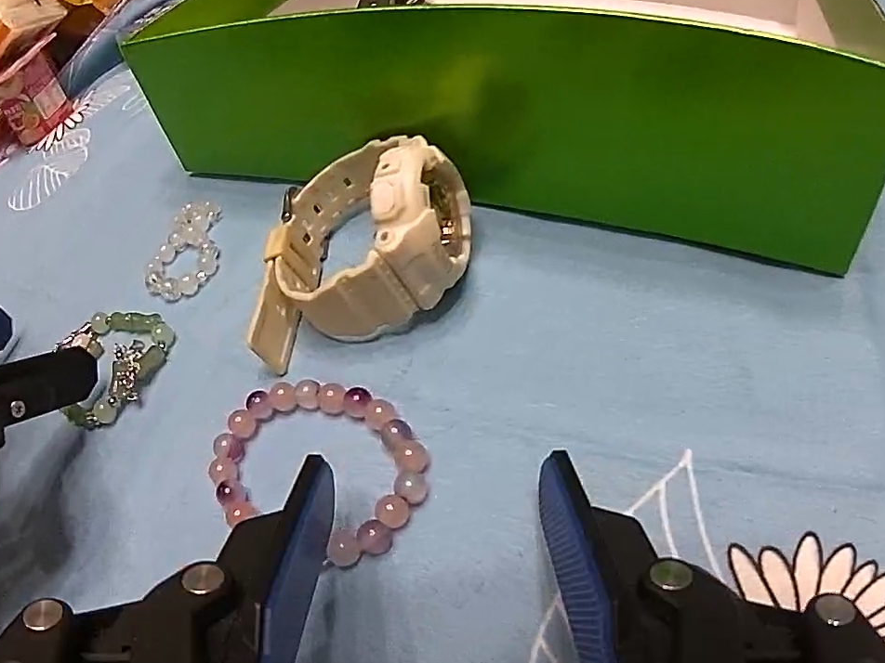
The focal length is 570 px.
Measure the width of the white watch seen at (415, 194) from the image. 0.071 metres
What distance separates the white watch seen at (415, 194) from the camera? 0.146 metres
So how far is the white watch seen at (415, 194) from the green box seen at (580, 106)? 0.052 metres
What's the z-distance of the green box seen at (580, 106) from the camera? 0.145 metres
